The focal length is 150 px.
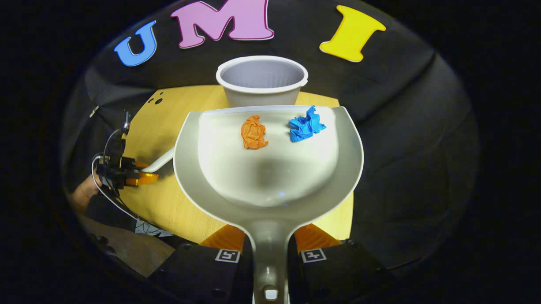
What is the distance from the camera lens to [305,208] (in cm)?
13.0

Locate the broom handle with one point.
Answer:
(160,161)

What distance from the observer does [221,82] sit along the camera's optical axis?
10.09 inches

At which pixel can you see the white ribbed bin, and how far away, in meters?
(262, 79), 0.428 meters

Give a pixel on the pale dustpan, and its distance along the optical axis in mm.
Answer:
(268, 176), 166 mm

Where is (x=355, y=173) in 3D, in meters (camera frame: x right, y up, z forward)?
(0.090, -0.025, 0.129)

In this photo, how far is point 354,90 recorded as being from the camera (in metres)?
0.485

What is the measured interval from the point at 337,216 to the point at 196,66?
850 millimetres

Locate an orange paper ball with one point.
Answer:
(253, 132)

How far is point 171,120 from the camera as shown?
1.640 ft

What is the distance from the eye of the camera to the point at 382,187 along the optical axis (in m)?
0.427

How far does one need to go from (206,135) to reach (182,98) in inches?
23.24

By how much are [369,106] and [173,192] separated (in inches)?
35.10

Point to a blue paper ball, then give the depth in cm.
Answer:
(306,125), 17.0 cm

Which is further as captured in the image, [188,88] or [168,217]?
[188,88]

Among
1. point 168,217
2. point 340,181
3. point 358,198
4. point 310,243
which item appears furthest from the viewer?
point 358,198

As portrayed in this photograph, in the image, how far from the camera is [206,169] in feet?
0.542

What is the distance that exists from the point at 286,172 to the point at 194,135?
134 mm

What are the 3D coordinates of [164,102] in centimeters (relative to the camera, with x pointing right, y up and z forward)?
(-57.0, 30.7, 55.8)

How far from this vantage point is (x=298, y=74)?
12.80 inches

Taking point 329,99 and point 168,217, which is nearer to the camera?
point 168,217

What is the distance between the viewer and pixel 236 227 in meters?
0.107
